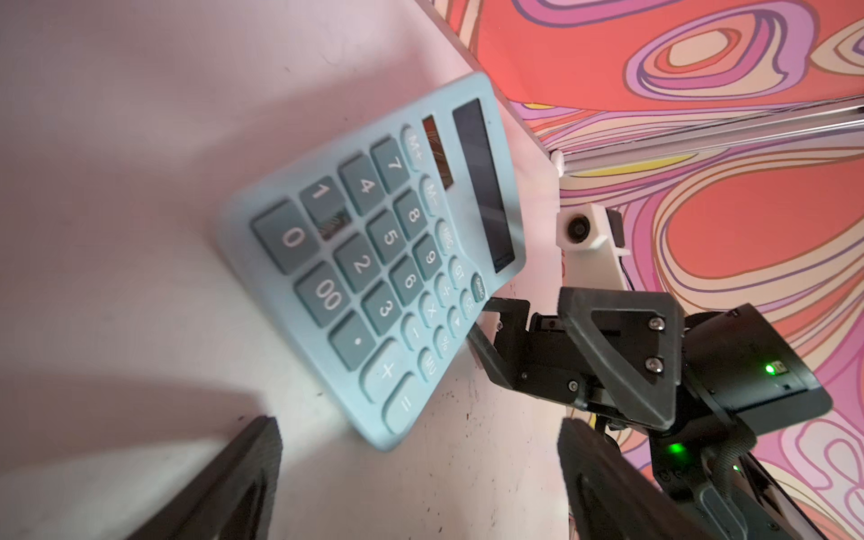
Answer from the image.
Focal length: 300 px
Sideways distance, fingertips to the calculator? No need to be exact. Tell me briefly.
About 0.02 m left.
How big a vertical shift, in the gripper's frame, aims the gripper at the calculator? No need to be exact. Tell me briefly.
Around 0.04 m up, I think.
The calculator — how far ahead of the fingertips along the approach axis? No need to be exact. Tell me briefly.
The calculator: 0.04 m.
